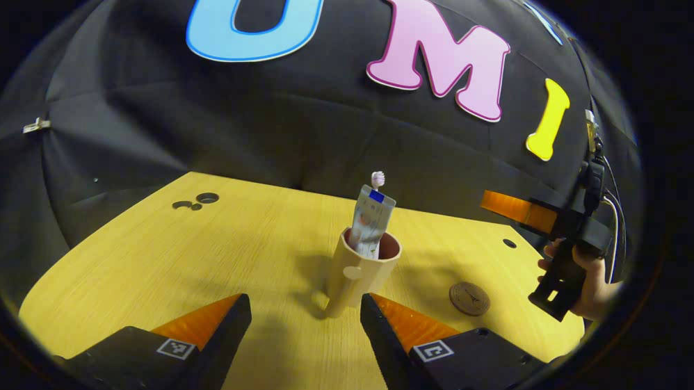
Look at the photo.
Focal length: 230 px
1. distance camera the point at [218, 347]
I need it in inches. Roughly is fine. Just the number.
3
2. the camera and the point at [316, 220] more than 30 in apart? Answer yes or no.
No.
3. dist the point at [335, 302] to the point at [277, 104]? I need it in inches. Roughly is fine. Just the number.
17
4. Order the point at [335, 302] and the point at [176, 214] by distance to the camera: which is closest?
point at [335, 302]
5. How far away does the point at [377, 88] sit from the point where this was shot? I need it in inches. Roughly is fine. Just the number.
16
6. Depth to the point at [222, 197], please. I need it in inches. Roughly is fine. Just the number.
17
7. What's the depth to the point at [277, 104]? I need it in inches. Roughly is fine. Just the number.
16
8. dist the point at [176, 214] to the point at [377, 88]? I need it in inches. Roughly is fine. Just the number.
19
